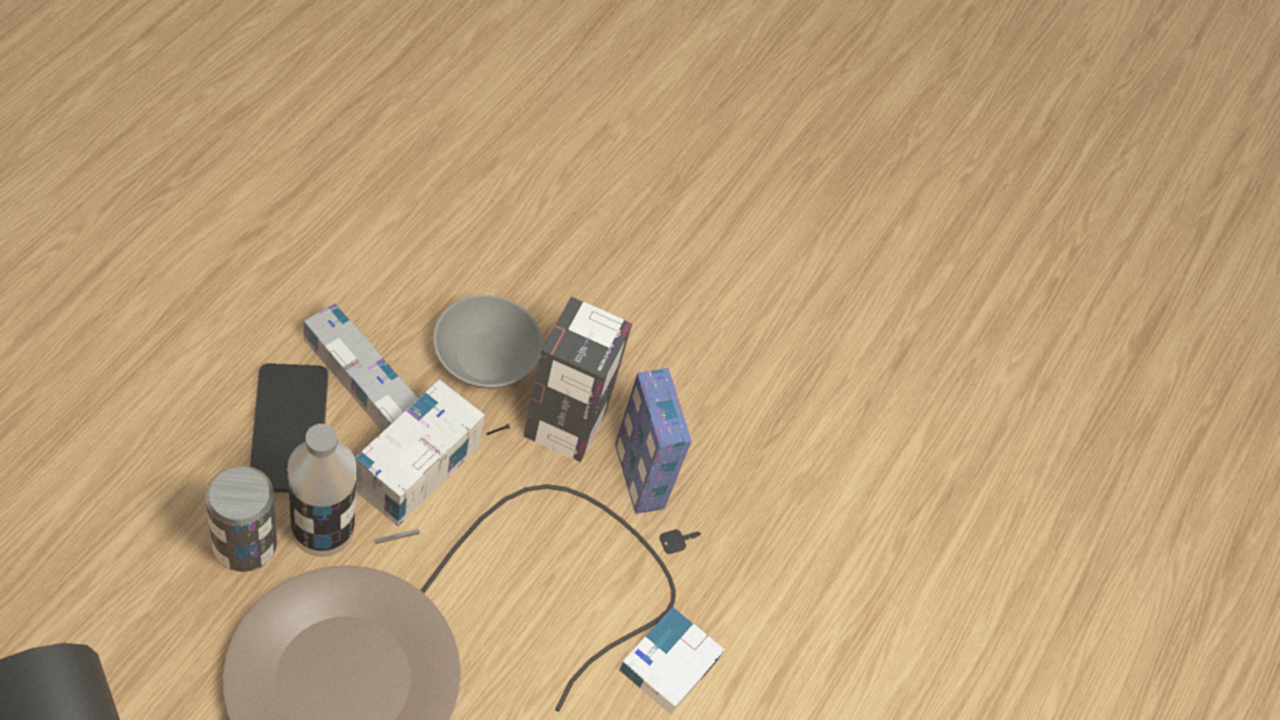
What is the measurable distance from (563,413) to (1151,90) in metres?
1.068

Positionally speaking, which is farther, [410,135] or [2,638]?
[410,135]

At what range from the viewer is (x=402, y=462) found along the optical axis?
5.469 feet

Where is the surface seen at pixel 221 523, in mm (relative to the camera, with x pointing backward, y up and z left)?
(-1558, -161, 413)

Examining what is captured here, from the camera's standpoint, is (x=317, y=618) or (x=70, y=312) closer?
(x=317, y=618)

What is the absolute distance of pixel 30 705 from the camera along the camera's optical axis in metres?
0.971

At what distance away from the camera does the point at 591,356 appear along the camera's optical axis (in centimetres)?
163.9

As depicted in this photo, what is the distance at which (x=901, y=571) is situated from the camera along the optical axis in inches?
70.12

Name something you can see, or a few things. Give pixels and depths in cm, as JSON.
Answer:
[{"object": "box", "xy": [418, 452], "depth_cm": 167.6}]

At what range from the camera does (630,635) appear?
1681 millimetres

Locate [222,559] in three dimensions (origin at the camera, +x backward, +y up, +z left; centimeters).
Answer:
(-163.6, -20.7, 43.3)

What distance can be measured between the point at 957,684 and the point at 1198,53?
1099 millimetres

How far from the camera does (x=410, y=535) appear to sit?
5.584 ft

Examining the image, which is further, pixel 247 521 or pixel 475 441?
pixel 475 441

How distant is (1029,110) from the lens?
2190 millimetres

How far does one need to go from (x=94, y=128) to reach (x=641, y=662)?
36.75 inches

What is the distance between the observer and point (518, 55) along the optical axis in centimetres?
209.0

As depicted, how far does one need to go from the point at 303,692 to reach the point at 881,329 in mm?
822
